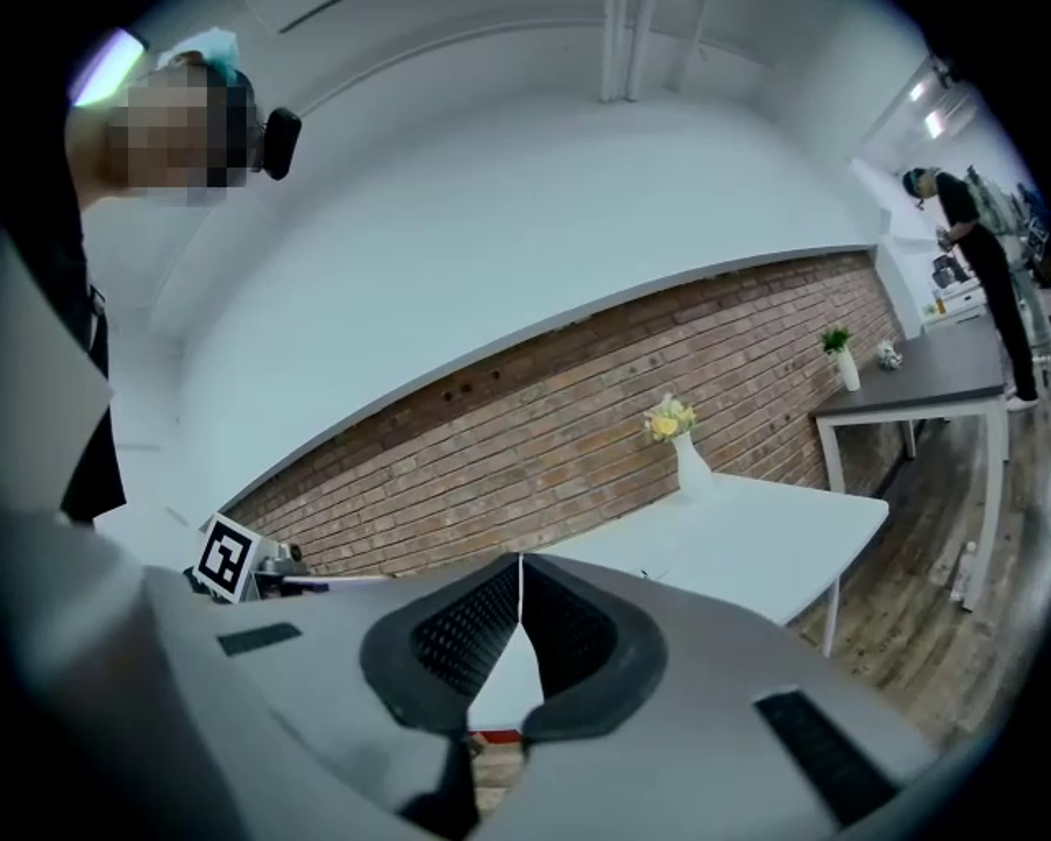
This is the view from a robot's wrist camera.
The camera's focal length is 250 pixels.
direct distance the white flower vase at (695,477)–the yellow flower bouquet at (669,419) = 19 centimeters
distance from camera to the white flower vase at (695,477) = 61 centimeters
